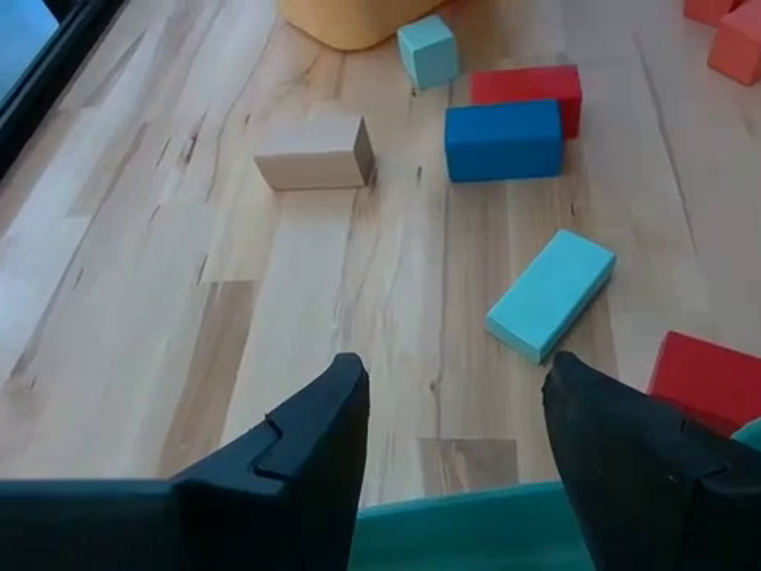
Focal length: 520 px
**Euclidean distance to the gripper's fingertips: which is smaller, that of the plain wooden block near <316, 156> or that of the teal block near <428, 49>? Name the object.**
the plain wooden block

**Relative to the red block near <725, 386>, which way is the teal block near <428, 49> in the photo: right or left?**
left

**With respect to the red block near <725, 386>, where is the teal block near <428, 49> in depth from the camera: closer or farther?**
farther

**relative to the plain wooden block near <316, 156>, is the blue block near <538, 308> down or up in the photo**
down

